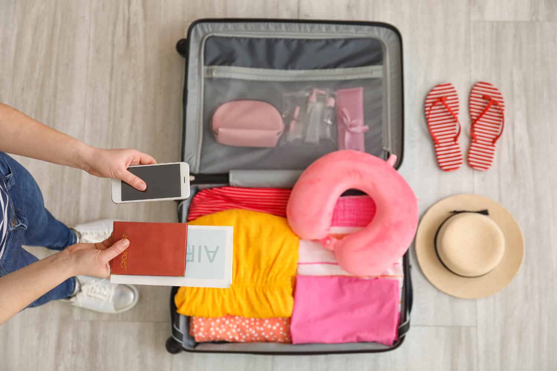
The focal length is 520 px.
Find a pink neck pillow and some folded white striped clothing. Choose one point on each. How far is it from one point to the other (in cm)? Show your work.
Pink neck pillow: pixel (382, 225), depth ≈ 129.8 cm
Folded white striped clothing: pixel (329, 265), depth ≈ 135.2 cm
Offset across the image ≈ 16.4 cm
Depth offset = 135.2 - 129.8 = 5.4 cm
Distance = √(offset across the image² + depth offset²) = √(16.4² + 5.4²) = 17.3 cm
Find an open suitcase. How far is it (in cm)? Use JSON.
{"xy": [277, 85], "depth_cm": 143.7}
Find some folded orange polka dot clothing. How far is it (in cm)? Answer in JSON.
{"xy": [240, 330], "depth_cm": 134.8}
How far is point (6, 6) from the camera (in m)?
1.608
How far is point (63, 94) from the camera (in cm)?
158.3
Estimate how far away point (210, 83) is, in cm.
143.6
